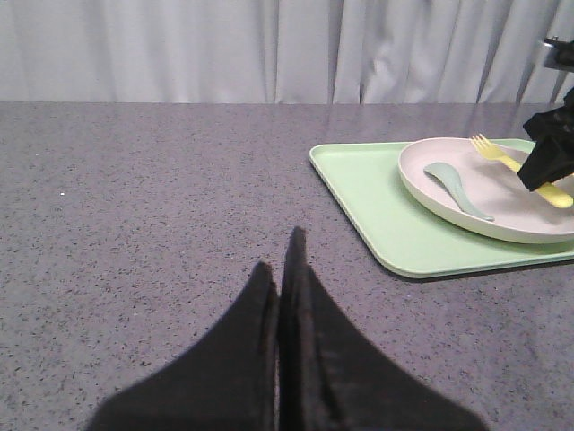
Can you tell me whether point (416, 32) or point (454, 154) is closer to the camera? Point (454, 154).
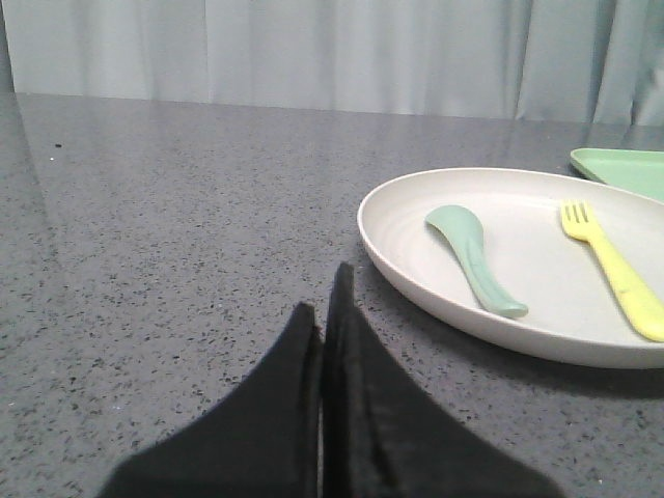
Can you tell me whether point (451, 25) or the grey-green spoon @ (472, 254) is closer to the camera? The grey-green spoon @ (472, 254).
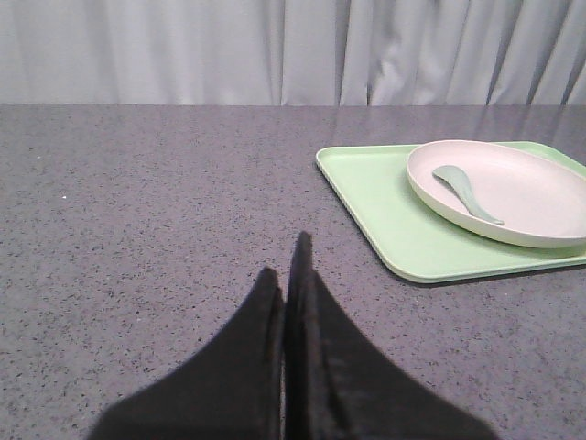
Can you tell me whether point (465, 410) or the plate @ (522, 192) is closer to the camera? Point (465, 410).
